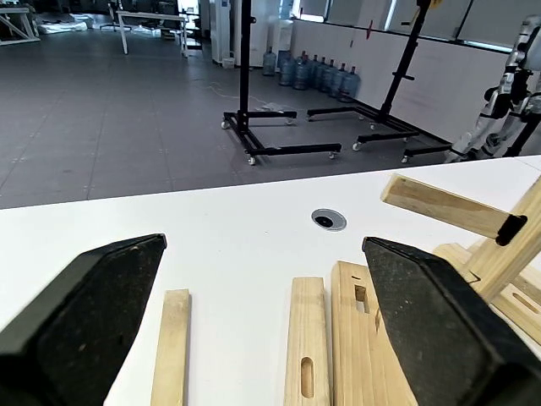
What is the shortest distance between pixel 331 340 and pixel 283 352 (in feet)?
0.176

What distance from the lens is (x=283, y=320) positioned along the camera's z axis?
0.281 metres

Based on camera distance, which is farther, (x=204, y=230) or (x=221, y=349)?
(x=204, y=230)

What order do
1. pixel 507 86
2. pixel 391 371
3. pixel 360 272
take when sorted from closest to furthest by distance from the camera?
pixel 391 371, pixel 360 272, pixel 507 86

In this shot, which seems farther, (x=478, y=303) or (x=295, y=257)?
(x=295, y=257)

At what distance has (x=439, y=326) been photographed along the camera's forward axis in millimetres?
58

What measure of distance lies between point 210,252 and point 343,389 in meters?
0.216

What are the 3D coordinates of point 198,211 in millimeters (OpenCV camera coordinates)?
(-116, -17, 411)

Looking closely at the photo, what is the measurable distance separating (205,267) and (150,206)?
159 millimetres

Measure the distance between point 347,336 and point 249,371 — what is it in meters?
0.099

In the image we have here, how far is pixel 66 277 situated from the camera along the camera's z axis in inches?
2.29

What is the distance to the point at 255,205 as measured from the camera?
0.439 m

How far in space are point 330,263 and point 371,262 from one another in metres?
0.268

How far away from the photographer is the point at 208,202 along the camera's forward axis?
43.2 centimetres

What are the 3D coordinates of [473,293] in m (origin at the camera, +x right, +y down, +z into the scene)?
(0.046, 0.016, 0.058)

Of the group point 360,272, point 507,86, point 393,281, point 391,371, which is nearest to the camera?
point 393,281

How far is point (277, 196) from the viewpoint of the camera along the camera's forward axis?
46.7 centimetres

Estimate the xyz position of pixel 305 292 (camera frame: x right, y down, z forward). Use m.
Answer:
(0.040, 0.079, 0.287)

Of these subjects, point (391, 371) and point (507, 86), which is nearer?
point (391, 371)

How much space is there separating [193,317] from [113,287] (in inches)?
8.88

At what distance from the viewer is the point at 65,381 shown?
1.95 inches

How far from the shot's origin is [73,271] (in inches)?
2.37

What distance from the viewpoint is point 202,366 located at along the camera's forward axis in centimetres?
23.6
